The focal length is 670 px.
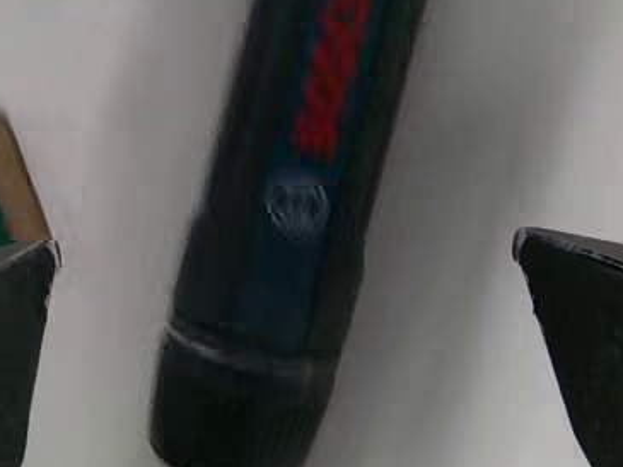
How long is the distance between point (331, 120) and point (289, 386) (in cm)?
4.9

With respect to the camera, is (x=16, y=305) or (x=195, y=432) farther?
(x=195, y=432)

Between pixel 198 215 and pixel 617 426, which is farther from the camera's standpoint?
pixel 198 215

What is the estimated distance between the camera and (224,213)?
12.7cm

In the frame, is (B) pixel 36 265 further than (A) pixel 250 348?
No

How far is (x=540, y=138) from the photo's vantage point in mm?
146

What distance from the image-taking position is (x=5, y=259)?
84 mm

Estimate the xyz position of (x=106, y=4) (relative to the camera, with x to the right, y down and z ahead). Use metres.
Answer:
(-0.051, -0.057, 0.163)

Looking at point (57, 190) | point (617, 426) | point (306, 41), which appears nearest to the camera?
point (617, 426)

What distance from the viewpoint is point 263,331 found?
12.5cm

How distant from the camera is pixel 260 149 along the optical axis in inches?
4.90

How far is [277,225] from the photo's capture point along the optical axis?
0.407 ft

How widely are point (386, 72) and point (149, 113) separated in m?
0.07

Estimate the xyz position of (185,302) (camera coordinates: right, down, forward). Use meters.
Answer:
(-0.025, 0.014, 0.132)

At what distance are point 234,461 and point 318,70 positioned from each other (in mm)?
74

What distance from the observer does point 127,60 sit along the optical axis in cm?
16.3

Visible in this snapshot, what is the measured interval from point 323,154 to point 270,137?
0.01 meters

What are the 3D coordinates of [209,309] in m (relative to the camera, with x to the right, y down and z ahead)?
(-0.019, 0.014, 0.128)

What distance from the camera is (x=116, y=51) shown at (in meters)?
0.16

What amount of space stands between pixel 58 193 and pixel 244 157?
67 mm

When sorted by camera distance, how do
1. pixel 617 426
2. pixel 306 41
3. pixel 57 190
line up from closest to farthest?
pixel 617 426
pixel 306 41
pixel 57 190

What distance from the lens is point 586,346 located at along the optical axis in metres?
0.09

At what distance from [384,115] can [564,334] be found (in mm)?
52
